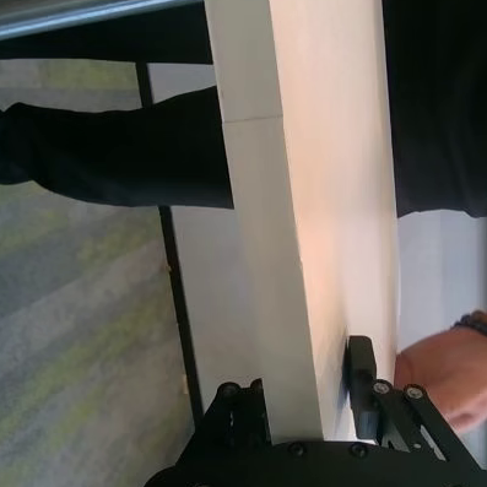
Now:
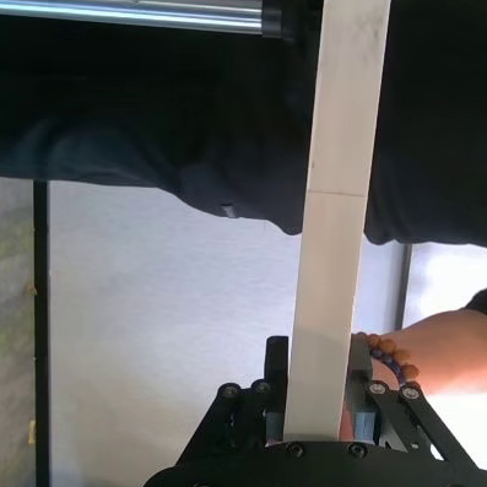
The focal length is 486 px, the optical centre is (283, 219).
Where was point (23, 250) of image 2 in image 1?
[156, 235]
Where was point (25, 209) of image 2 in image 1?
hidden
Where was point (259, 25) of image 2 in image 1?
moved
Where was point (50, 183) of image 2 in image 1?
hidden
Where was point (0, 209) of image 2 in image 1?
hidden
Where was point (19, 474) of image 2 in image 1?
[181, 417]
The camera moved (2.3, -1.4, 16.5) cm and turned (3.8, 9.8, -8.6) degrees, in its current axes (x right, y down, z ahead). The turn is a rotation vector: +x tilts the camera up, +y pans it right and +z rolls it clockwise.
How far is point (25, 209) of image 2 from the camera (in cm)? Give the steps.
Same point in image 1: hidden, so can't triangulate
Estimated depth: about 128.4 cm
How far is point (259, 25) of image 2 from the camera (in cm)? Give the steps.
Same point in image 1: it moved, so can't triangulate
Estimated depth: about 29.4 cm
